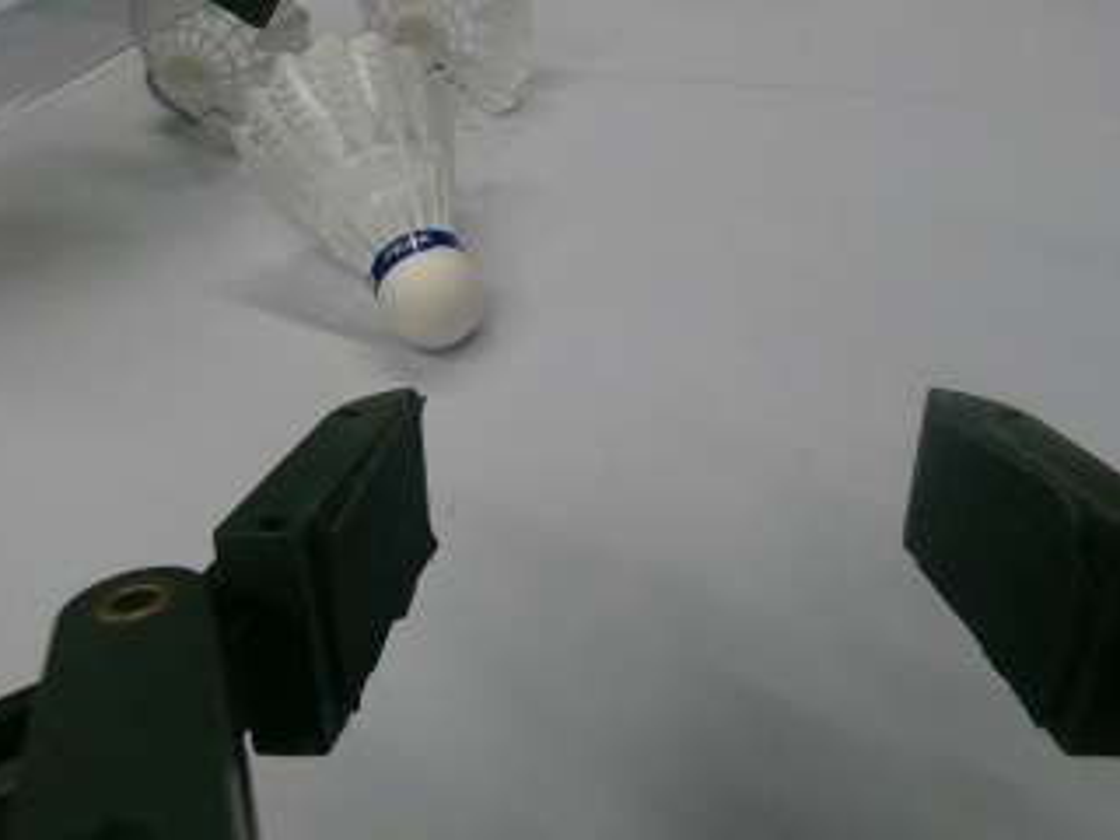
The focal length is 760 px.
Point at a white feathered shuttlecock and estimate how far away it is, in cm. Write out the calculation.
Pixel: (344, 138)
Edges: (277, 58), (472, 264)
Size in the image = sqrt((472 - 277)^2 + (264 - 58)^2) = 284 px
Actual size ≈ 7.3 cm
Distance from the camera = focal length * actual size / size in the image = 760 * 7.3 / 284 = 19.5 cm
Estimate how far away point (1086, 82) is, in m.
0.247
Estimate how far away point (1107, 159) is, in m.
0.217
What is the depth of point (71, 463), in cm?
18.4
